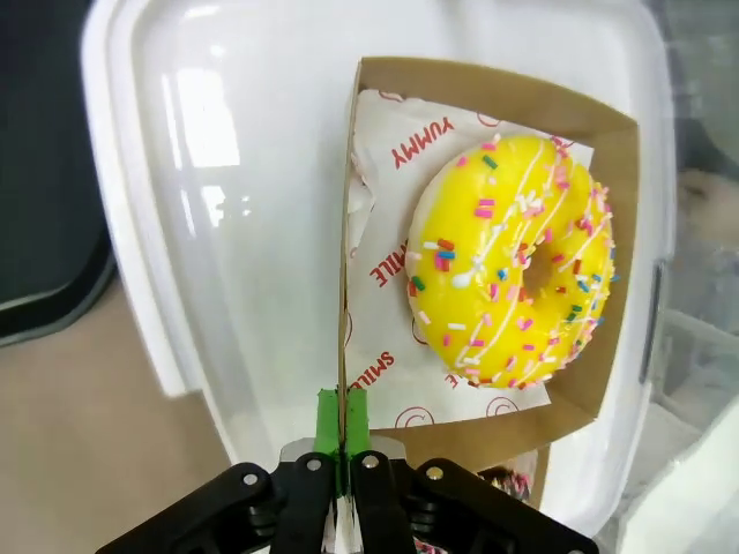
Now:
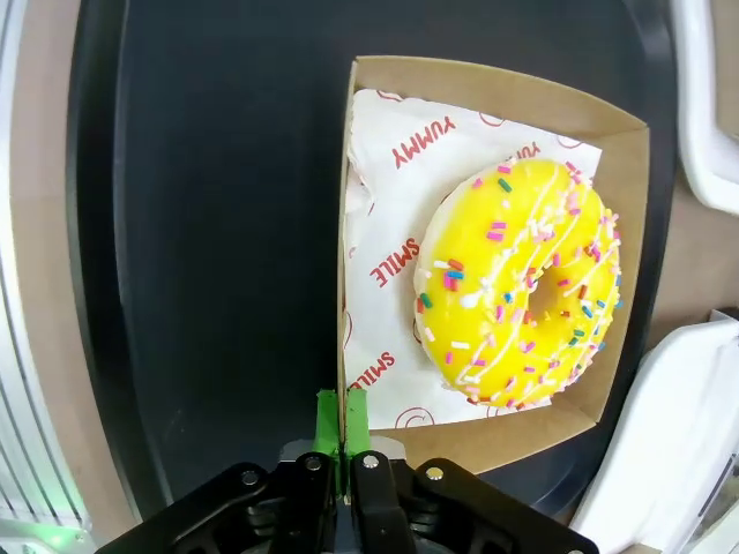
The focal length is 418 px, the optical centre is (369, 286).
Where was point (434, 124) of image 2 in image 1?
moved
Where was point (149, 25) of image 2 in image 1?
out of view
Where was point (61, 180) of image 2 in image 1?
out of view
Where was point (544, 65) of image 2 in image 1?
out of view
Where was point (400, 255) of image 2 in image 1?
moved
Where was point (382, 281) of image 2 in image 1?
moved
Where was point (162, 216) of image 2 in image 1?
out of view
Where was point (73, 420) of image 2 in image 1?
out of view
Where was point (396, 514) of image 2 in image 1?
on the gripper
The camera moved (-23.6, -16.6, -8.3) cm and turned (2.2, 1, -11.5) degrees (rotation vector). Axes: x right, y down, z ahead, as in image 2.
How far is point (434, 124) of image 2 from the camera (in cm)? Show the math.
Same point in image 1: it moved, so can't triangulate
Depth by eye ≈ 13.0 cm
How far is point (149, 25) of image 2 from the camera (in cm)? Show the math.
Same point in image 1: out of view, so can't triangulate
Depth by eye ≈ 11.1 cm
